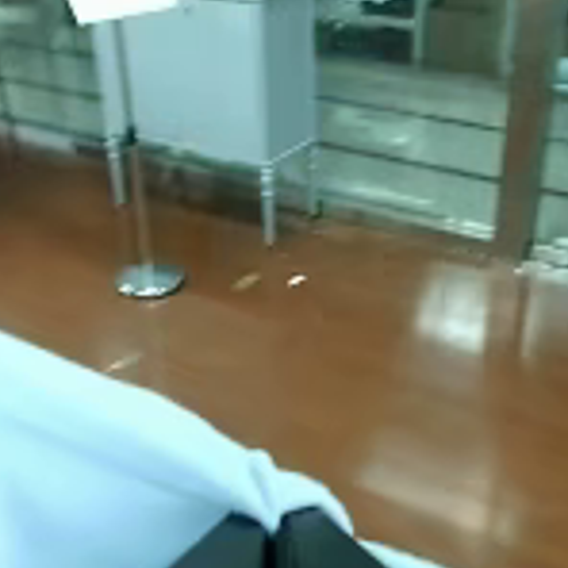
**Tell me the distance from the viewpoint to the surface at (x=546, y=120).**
It's 389.6 centimeters away.

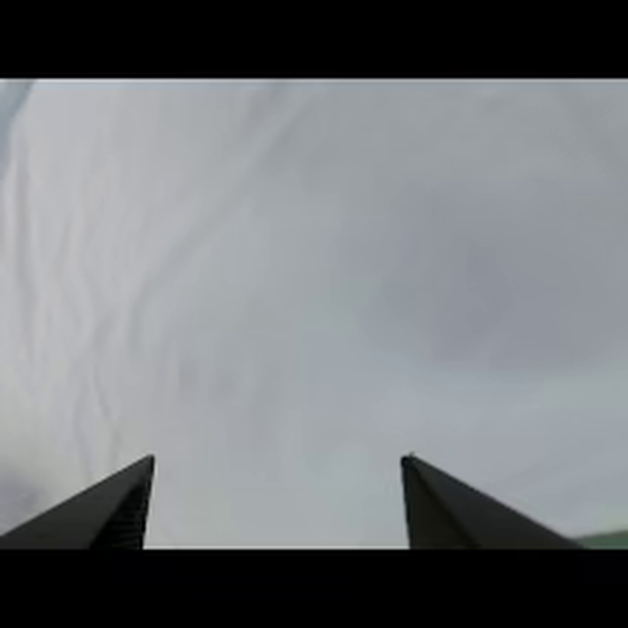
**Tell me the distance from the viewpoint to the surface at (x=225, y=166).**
It's 28.9 centimeters away.

